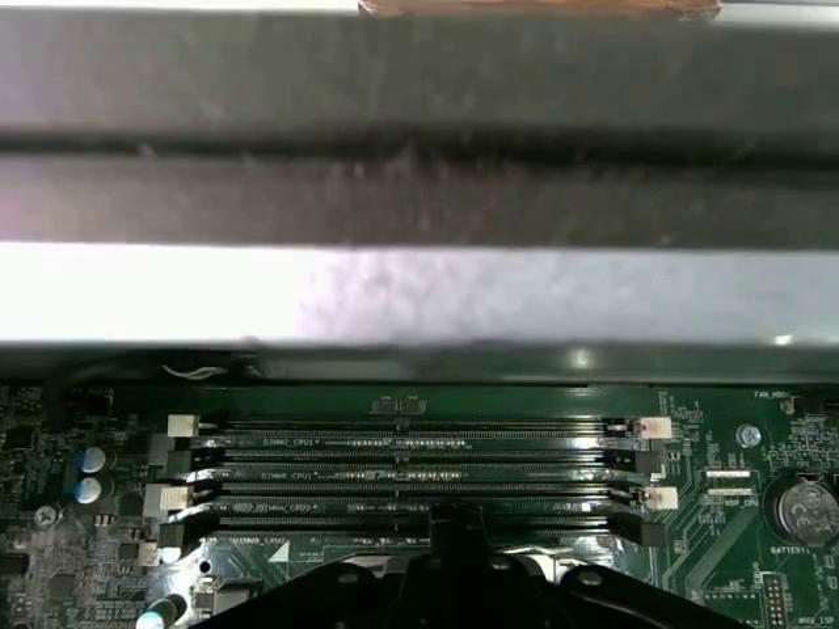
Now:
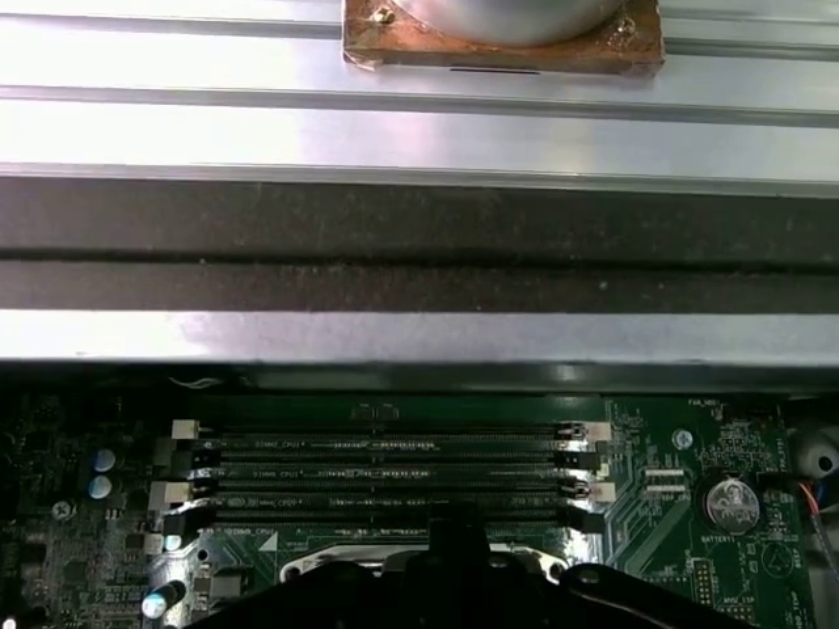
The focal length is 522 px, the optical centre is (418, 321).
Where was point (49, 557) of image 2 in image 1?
[32, 569]
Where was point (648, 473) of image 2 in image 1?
[709, 475]
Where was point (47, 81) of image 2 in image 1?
hidden
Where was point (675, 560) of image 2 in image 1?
[742, 574]
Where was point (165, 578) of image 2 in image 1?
[163, 593]
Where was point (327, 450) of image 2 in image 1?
[344, 448]
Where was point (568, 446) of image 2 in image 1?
[620, 444]
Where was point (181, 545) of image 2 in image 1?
[181, 556]
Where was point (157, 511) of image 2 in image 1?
[154, 517]
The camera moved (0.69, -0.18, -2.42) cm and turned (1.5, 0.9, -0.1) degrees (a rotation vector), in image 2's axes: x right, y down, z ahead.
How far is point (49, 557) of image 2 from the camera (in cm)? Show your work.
In image 1: (32, 569)
Lens distortion: small
With the camera's turn undone = (32, 569) rotated by (-1.5, -0.9, 0.1) degrees = (14, 588)
Shift in x = 14 - 49 = -35 px
Pixels from centre = 14 - 418 = -404 px
Depth = (focal length * move right - pixels from centre * move ahead) / shift = (522 * 0.69 - (-404) * (-2.42)) / (-35) = (360.18 - 977.68) / (-35) = -617.5 / (-35) = 17.6 cm
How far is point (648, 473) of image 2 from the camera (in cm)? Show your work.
In image 1: (709, 475)
Lens distortion: small
With the camera's turn undone = (709, 475) rotated by (-1.5, -0.9, 0.1) degrees = (700, 489)
Shift in x = 700 - 648 = 52 px
Pixels from centre = 700 - 418 = 282 px
Depth = (focal length * move right - pixels from centre * move ahead) / shift = (522 * 0.69 - 282 * (-2.42)) / 52 = (360.18 - (-682.44)) / 52 = 1042.62 / 52 = 20.1 cm
